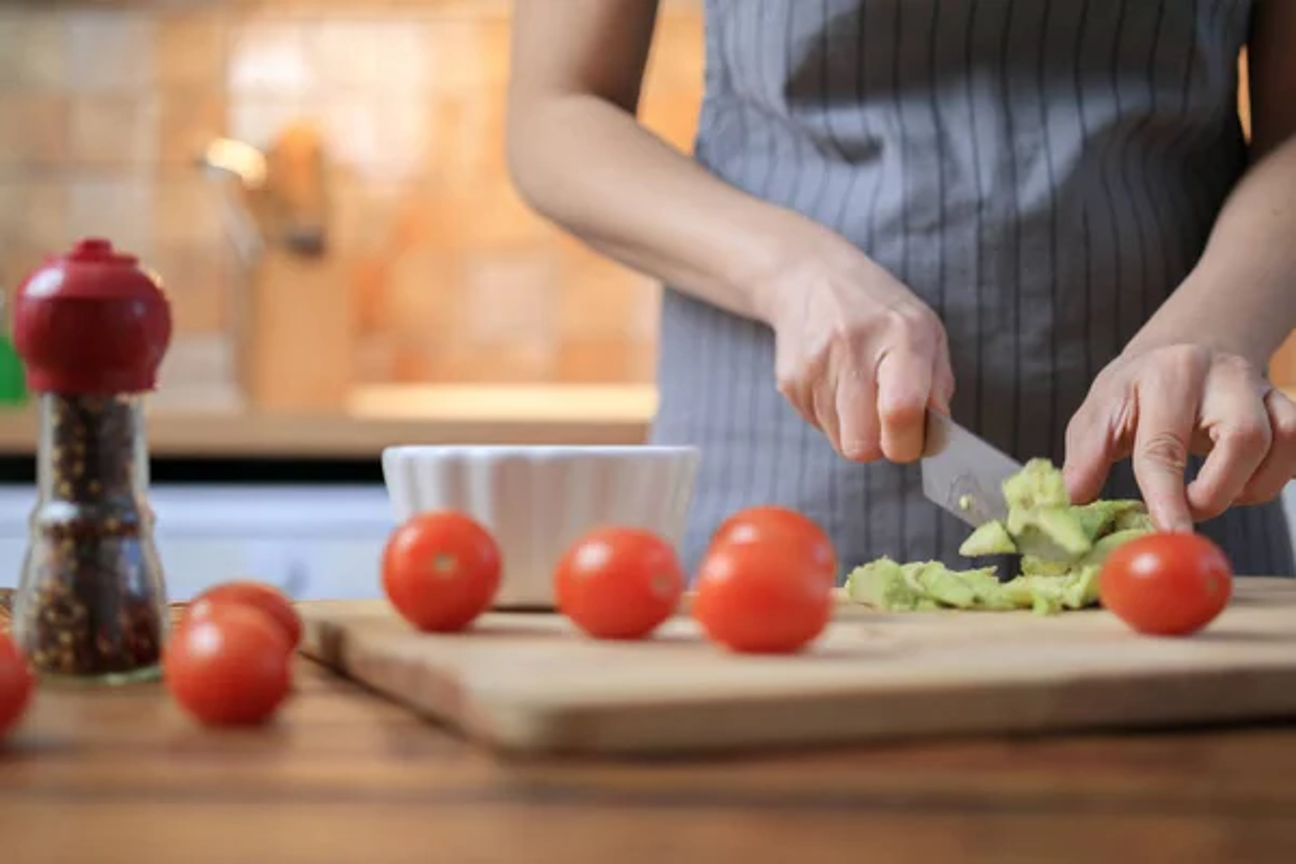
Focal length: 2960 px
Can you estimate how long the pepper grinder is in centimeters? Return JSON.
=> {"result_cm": 14.1}
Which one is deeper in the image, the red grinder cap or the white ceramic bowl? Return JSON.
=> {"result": "white ceramic bowl"}
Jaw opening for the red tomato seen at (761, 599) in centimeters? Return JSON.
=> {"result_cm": 4.2}
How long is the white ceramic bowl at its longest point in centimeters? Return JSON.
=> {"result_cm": 11.3}
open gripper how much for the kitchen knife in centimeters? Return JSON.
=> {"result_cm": 3.3}
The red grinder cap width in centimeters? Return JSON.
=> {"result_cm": 4.8}
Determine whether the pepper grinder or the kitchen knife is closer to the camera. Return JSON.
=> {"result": "pepper grinder"}
